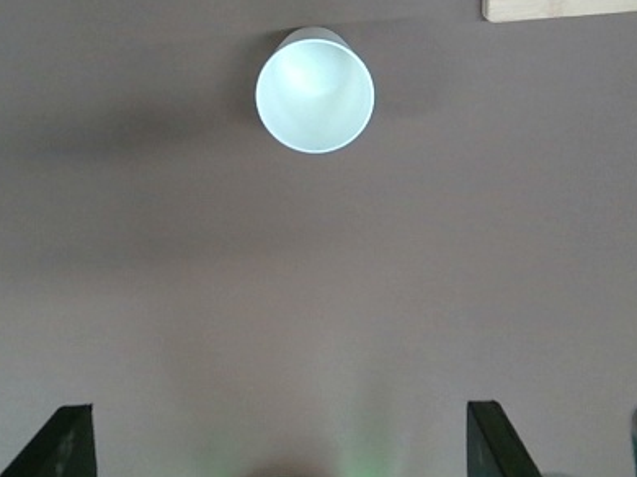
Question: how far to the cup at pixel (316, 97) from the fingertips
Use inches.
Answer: My estimate: 13.3 in.

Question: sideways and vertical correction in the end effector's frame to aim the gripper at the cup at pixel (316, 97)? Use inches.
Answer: Move the gripper 0.4 in right and 3.4 in up.

